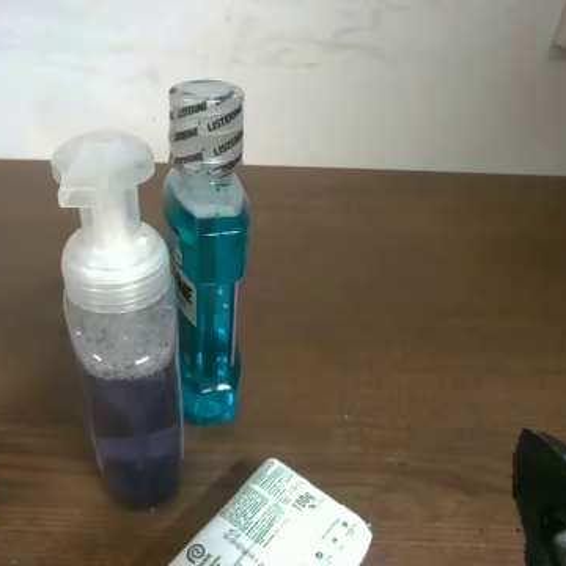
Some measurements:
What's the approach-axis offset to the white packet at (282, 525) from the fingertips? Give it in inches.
3.0 in

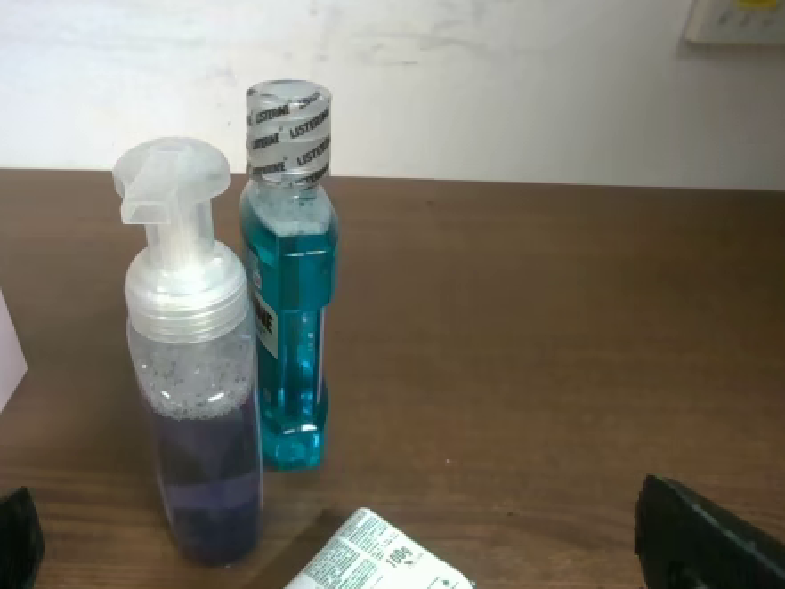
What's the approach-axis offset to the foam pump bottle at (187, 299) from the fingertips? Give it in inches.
3.7 in

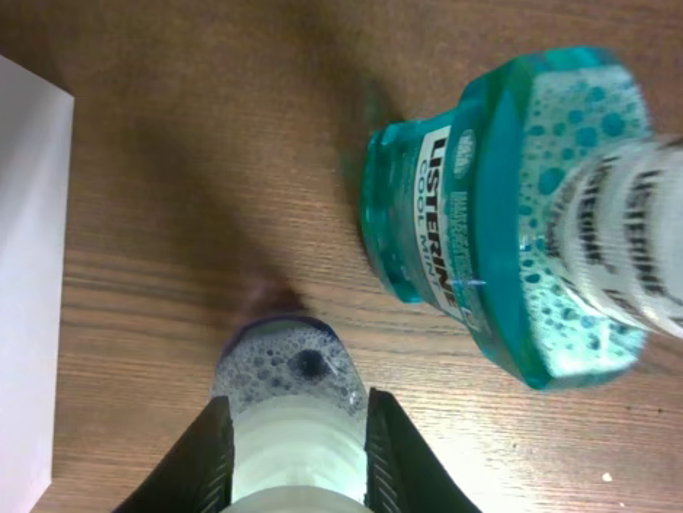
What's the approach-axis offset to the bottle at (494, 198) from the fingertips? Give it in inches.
0.9 in

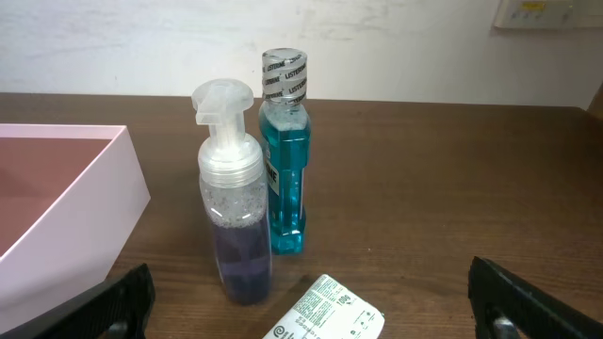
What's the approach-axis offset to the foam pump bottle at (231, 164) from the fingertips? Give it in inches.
3.7 in

